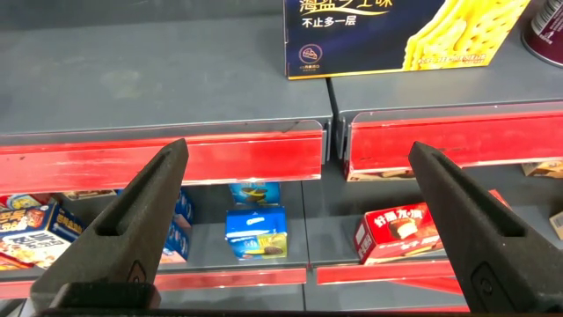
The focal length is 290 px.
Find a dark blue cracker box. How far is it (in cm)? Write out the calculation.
Position in the image: (257, 225)
Endpoints: (225, 236), (286, 231)
Apparent span = sqrt((286 - 225)**2 + (236 - 231)**2) = 61 px
True span ~ 9.5 cm
Distance from the camera = focal length * true span / apparent span = 290 * 9.5 / 61 = 45.2 cm
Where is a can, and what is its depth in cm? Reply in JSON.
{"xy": [542, 38], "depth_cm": 22.2}
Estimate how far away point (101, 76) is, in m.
0.241
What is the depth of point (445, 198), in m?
0.099
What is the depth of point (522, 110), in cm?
19.9
